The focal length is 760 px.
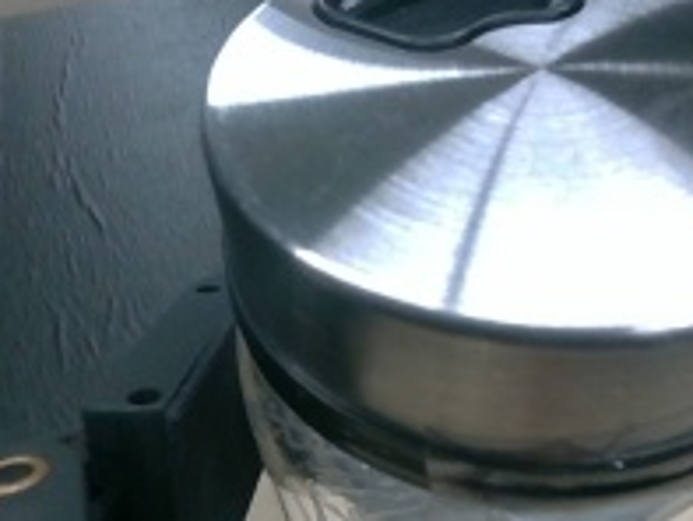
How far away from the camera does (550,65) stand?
64 mm

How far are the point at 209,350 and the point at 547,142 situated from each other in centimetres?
4.2

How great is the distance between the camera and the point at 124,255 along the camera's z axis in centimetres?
18.0

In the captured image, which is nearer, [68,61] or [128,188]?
[128,188]

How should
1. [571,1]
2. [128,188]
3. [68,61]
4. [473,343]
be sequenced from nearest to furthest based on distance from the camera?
[473,343]
[571,1]
[128,188]
[68,61]

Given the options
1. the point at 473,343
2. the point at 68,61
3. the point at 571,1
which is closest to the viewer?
the point at 473,343

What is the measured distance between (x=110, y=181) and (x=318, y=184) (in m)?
0.157

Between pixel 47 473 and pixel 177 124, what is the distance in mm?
164

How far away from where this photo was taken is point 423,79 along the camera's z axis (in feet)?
0.211

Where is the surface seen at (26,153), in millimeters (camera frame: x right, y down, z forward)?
(-86, -29, 216)

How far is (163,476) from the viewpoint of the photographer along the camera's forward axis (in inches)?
2.84

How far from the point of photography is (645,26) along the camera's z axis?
0.067m

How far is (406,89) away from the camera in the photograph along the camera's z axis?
0.064m

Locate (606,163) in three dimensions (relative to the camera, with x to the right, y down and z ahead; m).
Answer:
(0.020, -0.007, 0.056)

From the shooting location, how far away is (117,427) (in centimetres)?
7.2

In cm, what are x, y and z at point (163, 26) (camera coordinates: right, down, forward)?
(-6.2, -8.1, 27.0)

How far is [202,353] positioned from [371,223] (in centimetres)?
3.3

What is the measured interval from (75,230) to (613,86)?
0.503ft

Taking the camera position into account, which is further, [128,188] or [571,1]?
[128,188]

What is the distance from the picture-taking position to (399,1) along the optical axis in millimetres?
73

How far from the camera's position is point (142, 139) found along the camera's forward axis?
0.217 metres

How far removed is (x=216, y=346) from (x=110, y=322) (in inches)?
3.52

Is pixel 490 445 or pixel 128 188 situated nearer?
pixel 490 445
